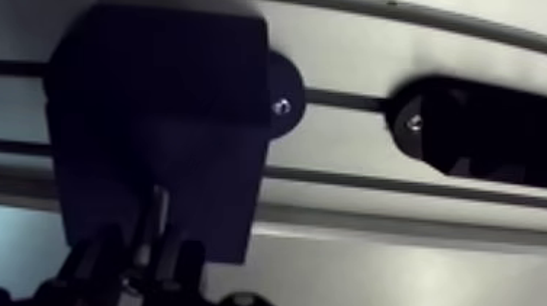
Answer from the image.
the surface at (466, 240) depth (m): 0.31
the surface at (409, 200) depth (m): 0.30
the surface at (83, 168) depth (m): 0.19
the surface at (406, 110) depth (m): 0.25
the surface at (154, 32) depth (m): 0.21
